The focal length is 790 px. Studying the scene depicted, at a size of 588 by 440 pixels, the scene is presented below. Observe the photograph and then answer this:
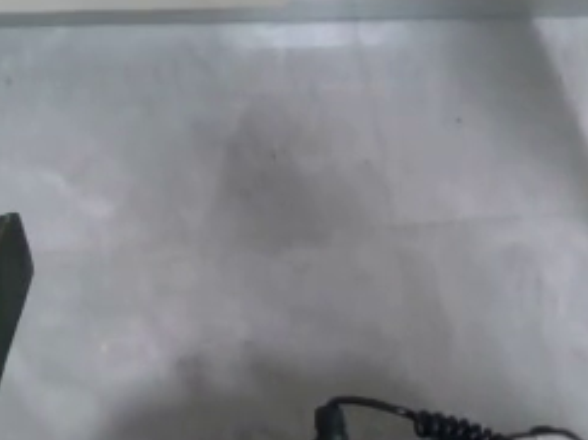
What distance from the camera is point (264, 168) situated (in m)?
0.90

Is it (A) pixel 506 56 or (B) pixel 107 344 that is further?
(A) pixel 506 56

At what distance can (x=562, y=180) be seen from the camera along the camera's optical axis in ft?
3.24

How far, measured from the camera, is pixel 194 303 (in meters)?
0.83

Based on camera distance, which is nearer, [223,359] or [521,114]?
[223,359]

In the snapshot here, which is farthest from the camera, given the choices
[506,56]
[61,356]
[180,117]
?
[506,56]

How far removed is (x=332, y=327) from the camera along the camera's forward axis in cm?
86.1

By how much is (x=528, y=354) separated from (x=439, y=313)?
0.378 ft

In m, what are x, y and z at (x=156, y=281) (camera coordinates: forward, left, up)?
(0.830, 0.146, -0.066)

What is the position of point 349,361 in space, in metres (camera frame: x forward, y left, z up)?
(0.854, -0.059, -0.154)

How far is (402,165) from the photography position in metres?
0.94

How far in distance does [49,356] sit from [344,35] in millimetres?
517

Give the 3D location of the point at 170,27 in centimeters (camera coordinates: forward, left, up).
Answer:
(92.9, 14.4, 22.2)

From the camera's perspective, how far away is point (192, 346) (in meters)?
0.82

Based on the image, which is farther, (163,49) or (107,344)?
(163,49)

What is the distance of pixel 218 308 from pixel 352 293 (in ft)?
0.49

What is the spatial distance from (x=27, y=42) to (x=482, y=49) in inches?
21.80

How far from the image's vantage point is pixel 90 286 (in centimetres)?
81.0

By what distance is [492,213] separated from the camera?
950 millimetres

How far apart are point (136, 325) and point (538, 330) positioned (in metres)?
0.46

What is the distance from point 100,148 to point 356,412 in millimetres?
414

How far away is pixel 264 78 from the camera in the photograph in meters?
0.94

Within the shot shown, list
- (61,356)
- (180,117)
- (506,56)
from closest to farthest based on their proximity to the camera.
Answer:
(61,356)
(180,117)
(506,56)
